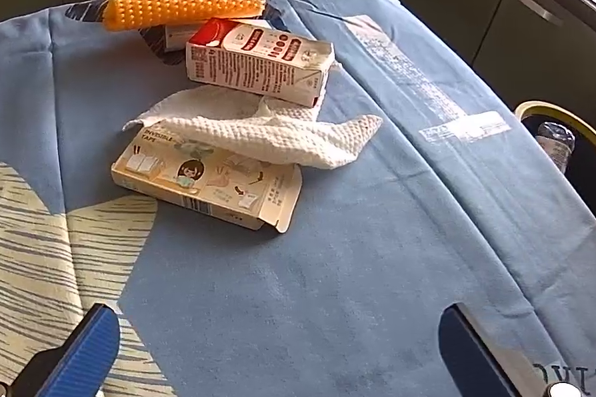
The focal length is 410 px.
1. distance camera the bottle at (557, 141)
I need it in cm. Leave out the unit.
48.0
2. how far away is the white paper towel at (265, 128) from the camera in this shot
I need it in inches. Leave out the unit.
10.5
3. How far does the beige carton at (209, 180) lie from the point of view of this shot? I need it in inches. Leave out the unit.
9.9
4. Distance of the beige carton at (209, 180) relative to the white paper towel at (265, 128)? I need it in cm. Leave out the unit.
5.0
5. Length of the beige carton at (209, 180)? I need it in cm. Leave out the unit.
11.7
